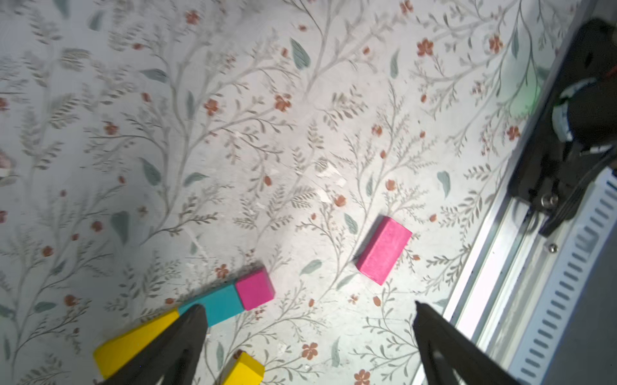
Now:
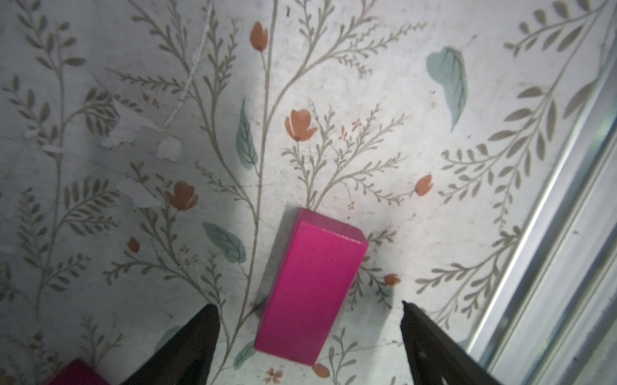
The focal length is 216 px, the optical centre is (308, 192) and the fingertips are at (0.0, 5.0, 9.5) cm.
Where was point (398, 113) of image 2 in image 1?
[425, 189]
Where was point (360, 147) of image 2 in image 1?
[411, 197]
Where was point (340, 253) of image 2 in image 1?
[398, 237]
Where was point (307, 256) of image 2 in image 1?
[385, 235]
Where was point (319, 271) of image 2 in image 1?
[389, 243]
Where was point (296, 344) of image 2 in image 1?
[375, 273]
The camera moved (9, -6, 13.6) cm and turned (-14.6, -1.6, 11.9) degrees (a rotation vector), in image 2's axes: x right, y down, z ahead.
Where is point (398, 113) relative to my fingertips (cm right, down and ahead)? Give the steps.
Same point in image 1: (425, 189)
Lens distortion: small
Corrected for the turn = (425, 189) rotated by (14.6, 1.6, -11.9) degrees = (430, 105)
Shift in x = 430 - 398 = 32 px
Pixels from centre = 430 - 308 = 122 px
Depth = (focal length · move right - pixels from centre · move ahead) / shift = (216 · 9 - 122 · 13.6) / 32 = (1944 - 1659.2) / 32 = 284.8 / 32 = 8.9 cm
Right of the camera ≈ 3.7 cm
Down from the camera ≈ -3.1 cm
Offset = (right, down, depth) - fingertips = (3.7, -3.1, 8.9) - (0.0, 5.0, 9.5) = (3.7, -8.1, -0.6) cm
Would the fingertips close on that exact spot? no
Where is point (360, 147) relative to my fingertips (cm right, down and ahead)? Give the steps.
Same point in image 1: (411, 197)
Lens distortion: small
Corrected for the turn = (411, 197) rotated by (14.6, 1.6, -11.9) degrees = (416, 118)
Shift in x = 416 - 360 = 56 px
Pixels from centre = 416 - 308 = 108 px
Depth = (focal length · move right - pixels from centre · move ahead) / shift = (216 · 9 - 108 · 13.6) / 56 = (1944 - 1468.8) / 56 = 475.2 / 56 = 8.5 cm
Right of the camera ≈ 2.0 cm
Down from the camera ≈ -1.6 cm
Offset = (right, down, depth) - fingertips = (2.0, -1.6, 8.5) - (0.0, 5.0, 9.5) = (2.0, -6.6, -1.0) cm
Would the fingertips close on that exact spot? no
